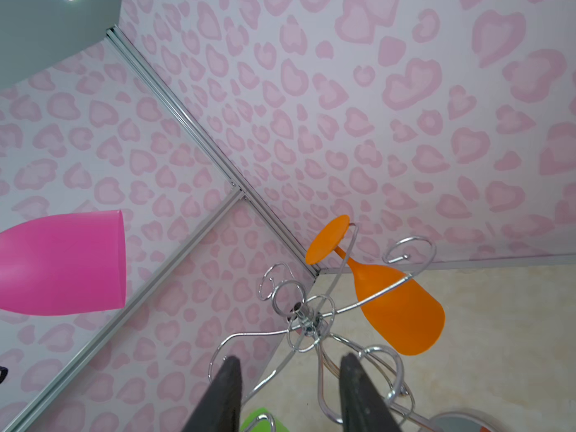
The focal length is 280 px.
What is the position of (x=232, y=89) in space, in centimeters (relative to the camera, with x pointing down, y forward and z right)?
(-30.3, 70.7, -14.3)

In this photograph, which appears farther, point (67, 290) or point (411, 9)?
point (411, 9)

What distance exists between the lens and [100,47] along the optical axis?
30.74 inches

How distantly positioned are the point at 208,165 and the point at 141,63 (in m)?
0.329

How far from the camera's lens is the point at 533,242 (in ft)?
1.674

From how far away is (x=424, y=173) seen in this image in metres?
0.550

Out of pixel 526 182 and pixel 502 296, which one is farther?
pixel 502 296

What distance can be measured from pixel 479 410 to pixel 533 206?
0.317 meters

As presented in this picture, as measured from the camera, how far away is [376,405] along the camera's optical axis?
70mm

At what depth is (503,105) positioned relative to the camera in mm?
407

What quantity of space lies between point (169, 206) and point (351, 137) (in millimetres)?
549

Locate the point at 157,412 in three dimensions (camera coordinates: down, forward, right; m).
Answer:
(0.473, 0.722, -0.337)

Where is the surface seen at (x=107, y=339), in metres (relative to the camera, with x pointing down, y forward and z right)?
(0.276, 0.667, -0.432)

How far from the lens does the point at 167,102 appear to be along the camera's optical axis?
0.838 m

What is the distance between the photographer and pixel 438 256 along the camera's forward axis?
0.664 metres

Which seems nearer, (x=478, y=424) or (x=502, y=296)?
(x=478, y=424)

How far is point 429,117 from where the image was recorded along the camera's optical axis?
1.568 ft

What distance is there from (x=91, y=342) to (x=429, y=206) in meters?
0.819

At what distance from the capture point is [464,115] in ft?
1.460

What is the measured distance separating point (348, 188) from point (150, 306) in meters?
0.602

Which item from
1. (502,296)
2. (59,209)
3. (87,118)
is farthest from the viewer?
(87,118)

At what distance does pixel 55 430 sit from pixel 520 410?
881 millimetres

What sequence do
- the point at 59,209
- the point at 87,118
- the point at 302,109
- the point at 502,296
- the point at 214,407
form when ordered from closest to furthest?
the point at 214,407
the point at 502,296
the point at 302,109
the point at 59,209
the point at 87,118
